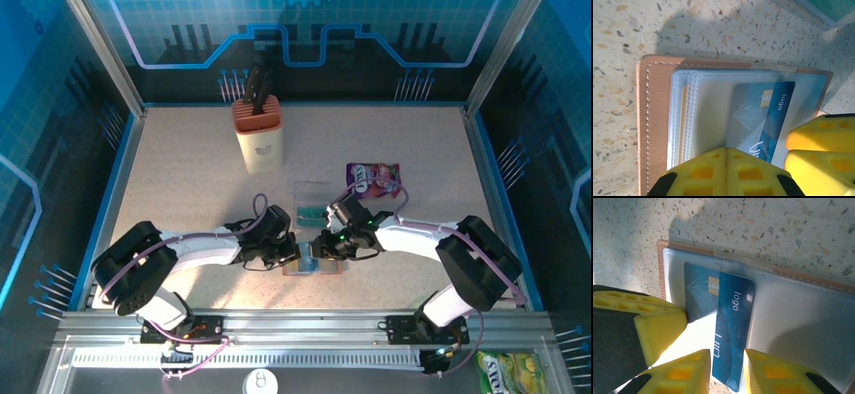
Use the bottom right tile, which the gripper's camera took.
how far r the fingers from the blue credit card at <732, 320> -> Looks like 24 millimetres.
